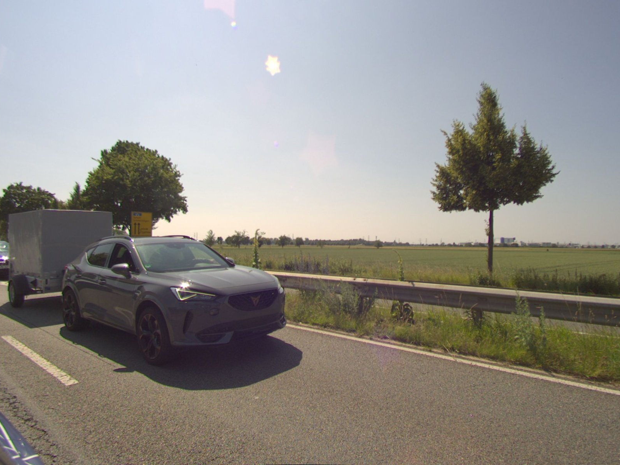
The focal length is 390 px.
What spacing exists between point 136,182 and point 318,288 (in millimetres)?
35009

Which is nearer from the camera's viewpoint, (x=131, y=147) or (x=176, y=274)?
(x=176, y=274)

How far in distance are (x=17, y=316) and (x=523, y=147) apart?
2044 cm

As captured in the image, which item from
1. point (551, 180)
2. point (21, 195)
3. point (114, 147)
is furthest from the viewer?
point (21, 195)

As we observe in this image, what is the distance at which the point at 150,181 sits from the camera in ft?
124

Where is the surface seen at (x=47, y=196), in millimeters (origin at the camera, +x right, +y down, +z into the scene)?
(-49131, -6491, 71623)

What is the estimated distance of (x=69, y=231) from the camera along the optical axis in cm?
830

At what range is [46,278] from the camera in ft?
26.0

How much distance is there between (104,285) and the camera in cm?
530

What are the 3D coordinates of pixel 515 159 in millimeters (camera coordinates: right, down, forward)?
(10555, -3646, 20041)

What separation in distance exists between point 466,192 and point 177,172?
101 feet

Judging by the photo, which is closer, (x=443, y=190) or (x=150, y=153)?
(x=443, y=190)

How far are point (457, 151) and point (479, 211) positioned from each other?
302 cm

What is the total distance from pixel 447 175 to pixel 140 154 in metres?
35.0

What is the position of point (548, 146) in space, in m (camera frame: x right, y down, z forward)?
(11.10, -3.91, 18.16)

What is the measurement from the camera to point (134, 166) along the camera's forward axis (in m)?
38.9

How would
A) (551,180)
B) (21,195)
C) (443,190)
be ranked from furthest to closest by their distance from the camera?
(21,195) → (443,190) → (551,180)

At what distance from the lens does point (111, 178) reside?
3753 centimetres

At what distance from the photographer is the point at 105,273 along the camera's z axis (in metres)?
5.43

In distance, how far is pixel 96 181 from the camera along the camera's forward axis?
36.6 meters

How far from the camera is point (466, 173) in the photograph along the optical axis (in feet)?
61.9

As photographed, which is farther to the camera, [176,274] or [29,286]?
[29,286]

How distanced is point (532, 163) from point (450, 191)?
401 cm
